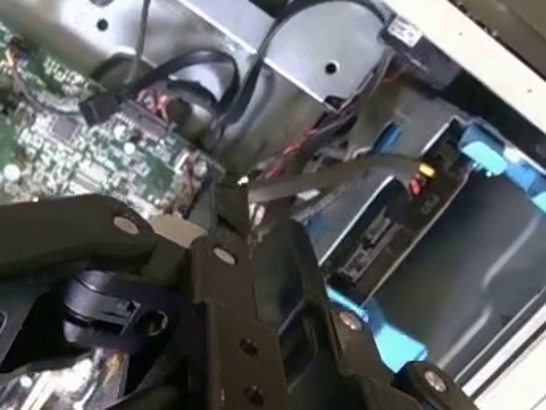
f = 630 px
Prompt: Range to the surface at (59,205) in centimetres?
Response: 10.3 cm

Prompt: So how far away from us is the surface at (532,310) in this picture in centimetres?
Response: 22.8 cm

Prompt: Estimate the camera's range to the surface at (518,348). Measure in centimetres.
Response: 22.8 cm

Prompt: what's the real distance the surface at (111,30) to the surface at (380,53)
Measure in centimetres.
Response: 14.9 cm

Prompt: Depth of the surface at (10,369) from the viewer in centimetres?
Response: 9.0 cm

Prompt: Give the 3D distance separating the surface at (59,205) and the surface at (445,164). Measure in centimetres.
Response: 14.8 cm

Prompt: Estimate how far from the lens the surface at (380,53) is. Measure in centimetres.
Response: 25.5 cm

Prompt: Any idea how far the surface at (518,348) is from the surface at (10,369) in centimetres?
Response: 19.0 cm

